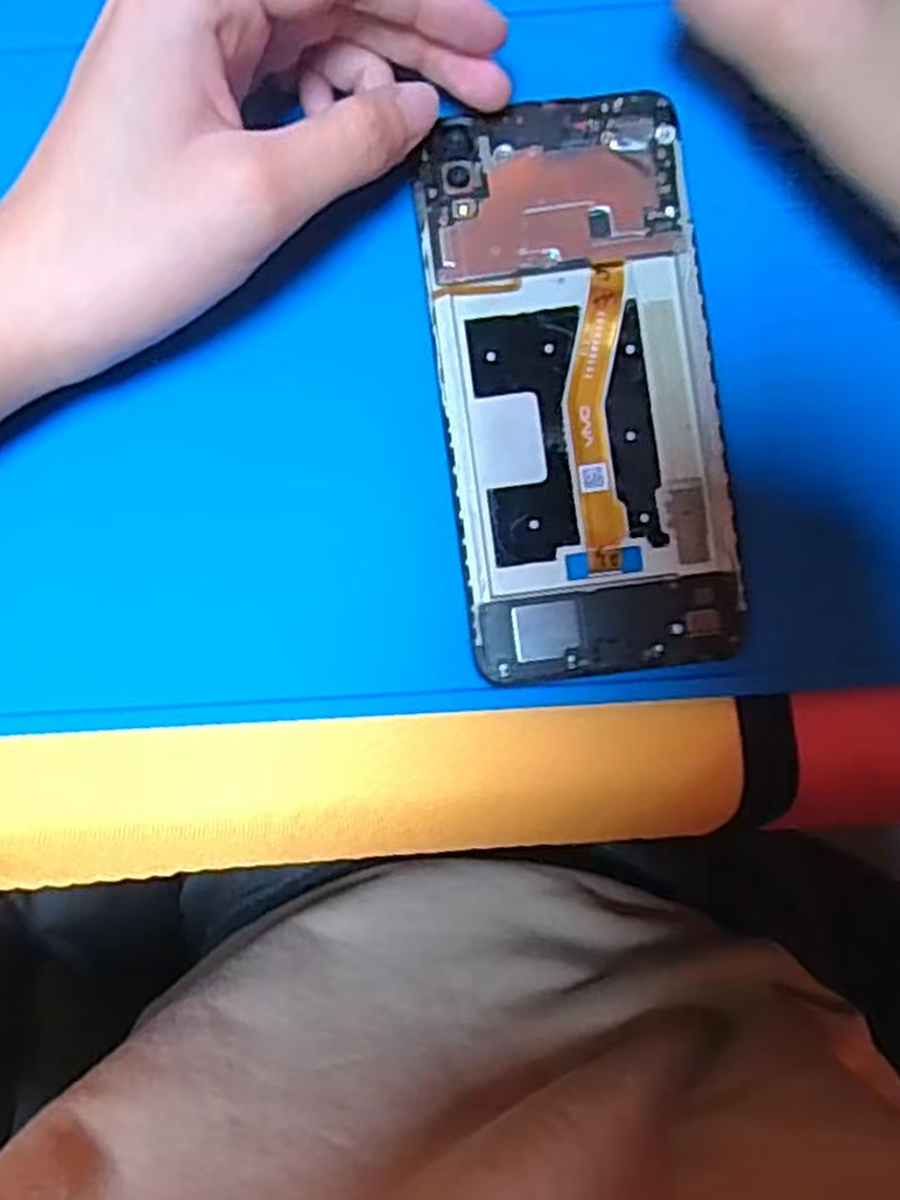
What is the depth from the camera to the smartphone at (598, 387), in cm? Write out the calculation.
Opposite edges: (538, 103), (613, 675)
Real span parallel to the image plane: about 15.2 cm
Apparent span = sqrt((613 - 538)^2 + (675 - 103)^2) = 577 px
Focal length: about 900 px
Distance from the camera = focal length * real span / apparent span = 900 * 15.2 / 577 = 23.7 cm
